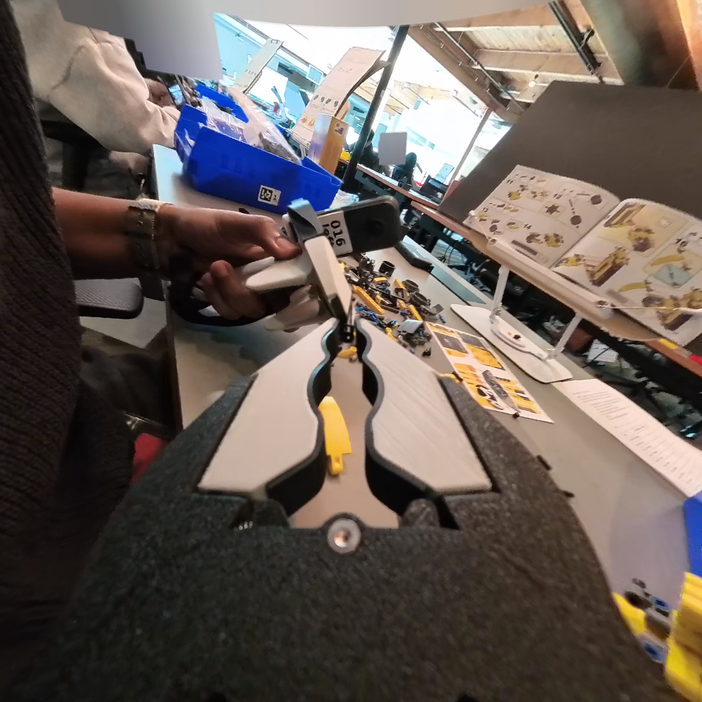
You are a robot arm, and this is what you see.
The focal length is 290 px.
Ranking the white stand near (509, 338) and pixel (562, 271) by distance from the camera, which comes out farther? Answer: The white stand near (509, 338).
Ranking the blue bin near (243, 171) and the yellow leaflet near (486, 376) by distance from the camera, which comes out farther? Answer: The blue bin.
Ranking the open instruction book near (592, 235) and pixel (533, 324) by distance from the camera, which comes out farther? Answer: Pixel (533, 324).
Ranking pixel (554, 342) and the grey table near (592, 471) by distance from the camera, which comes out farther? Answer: Pixel (554, 342).
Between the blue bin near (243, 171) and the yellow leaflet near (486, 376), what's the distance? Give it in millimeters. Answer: Approx. 543 mm.
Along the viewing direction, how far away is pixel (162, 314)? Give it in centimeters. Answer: Approx. 109.6 cm.
